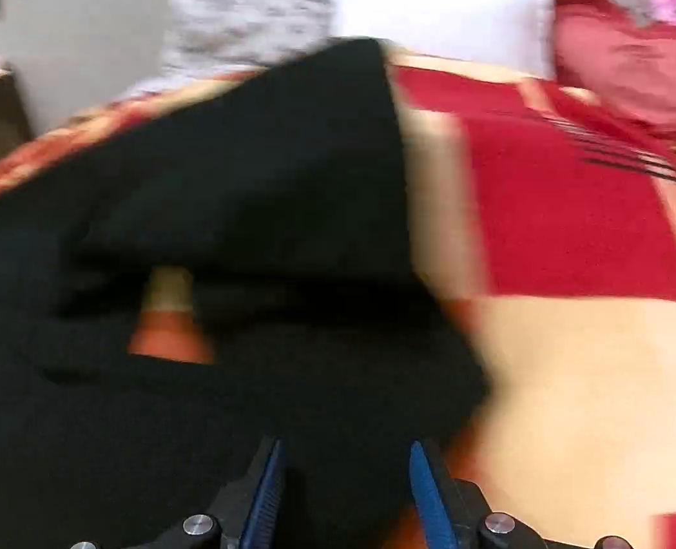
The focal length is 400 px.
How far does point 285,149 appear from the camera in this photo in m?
0.169

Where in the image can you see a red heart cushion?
(640, 65)

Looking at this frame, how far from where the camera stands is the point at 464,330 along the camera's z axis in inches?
6.49

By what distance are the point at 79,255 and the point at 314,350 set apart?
157mm

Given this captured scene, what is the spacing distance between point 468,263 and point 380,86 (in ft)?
0.301

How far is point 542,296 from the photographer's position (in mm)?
168

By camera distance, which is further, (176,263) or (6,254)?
(6,254)

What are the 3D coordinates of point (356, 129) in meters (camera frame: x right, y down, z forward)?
(0.007, -0.062, 0.161)

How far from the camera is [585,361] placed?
5.82 inches

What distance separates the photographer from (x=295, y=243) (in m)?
0.165

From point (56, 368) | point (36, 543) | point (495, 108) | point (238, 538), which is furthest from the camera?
point (495, 108)

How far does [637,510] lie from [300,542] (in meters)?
0.136

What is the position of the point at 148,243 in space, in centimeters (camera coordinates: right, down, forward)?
(-9.4, -1.9, 18.4)

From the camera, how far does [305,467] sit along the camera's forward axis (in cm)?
13.0

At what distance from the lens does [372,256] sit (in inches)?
6.24

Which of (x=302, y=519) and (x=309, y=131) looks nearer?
(x=302, y=519)

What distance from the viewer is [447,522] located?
69mm
